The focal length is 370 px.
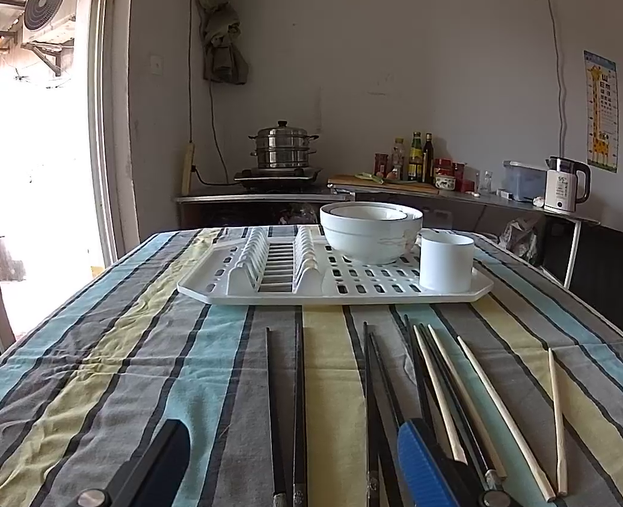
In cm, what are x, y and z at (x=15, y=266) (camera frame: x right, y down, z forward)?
(-242.7, -3.0, 234.9)

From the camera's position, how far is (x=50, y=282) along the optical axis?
7.095 feet

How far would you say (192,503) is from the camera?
15.4cm

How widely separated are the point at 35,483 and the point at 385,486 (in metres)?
0.21

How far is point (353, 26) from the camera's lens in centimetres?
167.2

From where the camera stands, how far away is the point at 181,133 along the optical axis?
1.51 metres

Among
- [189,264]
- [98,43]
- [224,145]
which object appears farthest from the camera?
[224,145]

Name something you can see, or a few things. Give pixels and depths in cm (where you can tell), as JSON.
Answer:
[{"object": "steamer pot", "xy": [282, 146], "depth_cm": 157.0}, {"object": "white cup", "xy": [446, 263], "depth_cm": 41.6}, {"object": "kettle", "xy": [565, 185], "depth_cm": 126.0}, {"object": "white drying rack tray", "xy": [334, 290]}, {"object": "striped tablecloth", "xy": [87, 383], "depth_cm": 25.2}]

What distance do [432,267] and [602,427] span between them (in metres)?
0.27

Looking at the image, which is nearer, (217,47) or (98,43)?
(98,43)

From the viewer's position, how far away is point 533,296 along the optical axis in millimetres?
454

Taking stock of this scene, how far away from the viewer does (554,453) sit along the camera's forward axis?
0.604 ft

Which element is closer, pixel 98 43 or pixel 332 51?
pixel 98 43

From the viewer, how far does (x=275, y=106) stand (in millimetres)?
1833

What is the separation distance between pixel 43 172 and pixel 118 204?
1.55 m

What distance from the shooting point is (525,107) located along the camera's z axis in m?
1.60

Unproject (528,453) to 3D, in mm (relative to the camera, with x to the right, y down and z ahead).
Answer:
(143, 119, 182)

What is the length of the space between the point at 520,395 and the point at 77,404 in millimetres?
352
